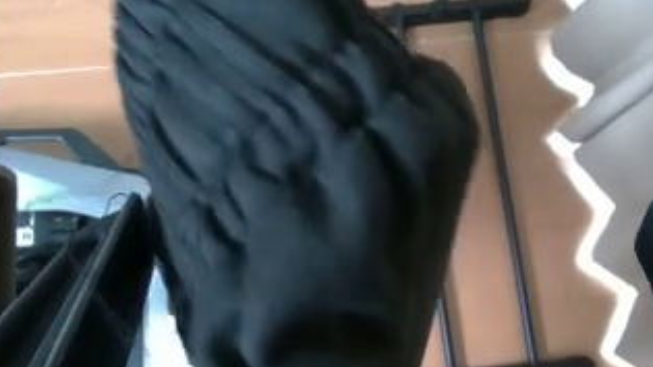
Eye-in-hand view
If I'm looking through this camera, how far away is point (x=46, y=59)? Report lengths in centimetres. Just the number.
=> 129.9
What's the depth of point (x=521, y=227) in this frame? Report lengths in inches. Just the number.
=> 51.6
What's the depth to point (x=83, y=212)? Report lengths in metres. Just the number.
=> 1.003
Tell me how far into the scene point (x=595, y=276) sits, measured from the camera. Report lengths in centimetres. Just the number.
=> 129.9
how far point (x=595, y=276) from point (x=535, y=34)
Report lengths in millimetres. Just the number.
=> 512
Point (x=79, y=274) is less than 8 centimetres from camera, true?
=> no
